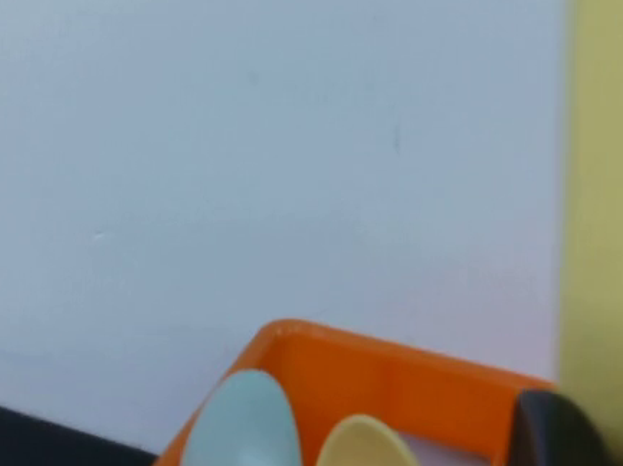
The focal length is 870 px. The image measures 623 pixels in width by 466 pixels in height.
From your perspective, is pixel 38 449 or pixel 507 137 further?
pixel 38 449

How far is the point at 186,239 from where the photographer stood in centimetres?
35.0

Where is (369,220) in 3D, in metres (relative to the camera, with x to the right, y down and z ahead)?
(0.021, -0.004, 0.317)

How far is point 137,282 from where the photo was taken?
370 millimetres

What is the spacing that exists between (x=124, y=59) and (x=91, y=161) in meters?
0.05

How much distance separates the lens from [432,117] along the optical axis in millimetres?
291

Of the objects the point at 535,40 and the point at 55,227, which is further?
the point at 55,227

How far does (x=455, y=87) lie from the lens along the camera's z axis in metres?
0.28

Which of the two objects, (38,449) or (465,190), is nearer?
(465,190)

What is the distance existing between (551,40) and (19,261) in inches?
9.75

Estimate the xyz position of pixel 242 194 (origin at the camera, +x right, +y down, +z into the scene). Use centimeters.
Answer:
(-2.6, -1.5, 33.1)

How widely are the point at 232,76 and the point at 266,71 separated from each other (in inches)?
0.55

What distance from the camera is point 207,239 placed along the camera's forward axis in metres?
0.35

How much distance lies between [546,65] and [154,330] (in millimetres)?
201

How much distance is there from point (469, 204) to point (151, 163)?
0.12 meters

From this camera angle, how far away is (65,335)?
1.314 ft

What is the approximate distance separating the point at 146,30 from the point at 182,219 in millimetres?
76

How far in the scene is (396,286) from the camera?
0.33 m

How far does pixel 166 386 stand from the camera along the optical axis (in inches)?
15.48

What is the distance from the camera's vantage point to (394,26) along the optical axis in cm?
28.2

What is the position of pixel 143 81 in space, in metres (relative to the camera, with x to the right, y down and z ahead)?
(-0.063, -0.057, 0.325)
